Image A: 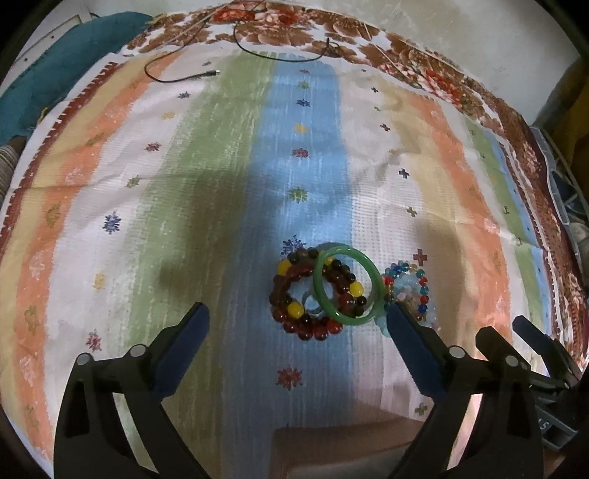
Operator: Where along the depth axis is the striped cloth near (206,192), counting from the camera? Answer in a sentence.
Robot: The estimated depth of the striped cloth near (206,192) from the camera is 209 mm.
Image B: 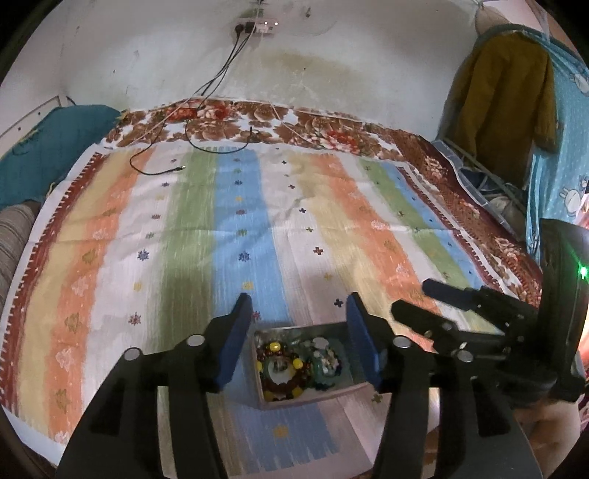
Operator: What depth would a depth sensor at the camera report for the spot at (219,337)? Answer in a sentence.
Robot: The photo places the spot at (219,337) at a depth of 84 mm.
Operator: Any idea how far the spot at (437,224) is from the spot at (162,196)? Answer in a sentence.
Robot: Measured point to point, the spot at (437,224) and the spot at (162,196) are 802 mm apart.
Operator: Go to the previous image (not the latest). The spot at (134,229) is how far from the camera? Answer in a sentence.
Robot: The distance between the lens and the spot at (134,229) is 175 mm.
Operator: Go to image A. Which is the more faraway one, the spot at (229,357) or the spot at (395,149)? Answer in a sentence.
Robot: Depth comparison of the spot at (229,357) and the spot at (395,149): the farther is the spot at (395,149).
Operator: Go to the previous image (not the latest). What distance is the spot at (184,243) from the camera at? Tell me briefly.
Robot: The depth at the spot at (184,243) is 185 mm.
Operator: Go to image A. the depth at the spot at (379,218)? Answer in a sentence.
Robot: Relative to the camera, the spot at (379,218) sits at a depth of 235 mm.
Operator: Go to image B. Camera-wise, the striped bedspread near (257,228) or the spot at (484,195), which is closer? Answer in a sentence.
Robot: Of the two, the striped bedspread near (257,228) and the spot at (484,195), the one nearest the camera is the striped bedspread near (257,228).
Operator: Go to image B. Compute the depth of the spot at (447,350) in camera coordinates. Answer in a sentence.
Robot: The spot at (447,350) has a depth from the camera of 100 mm.
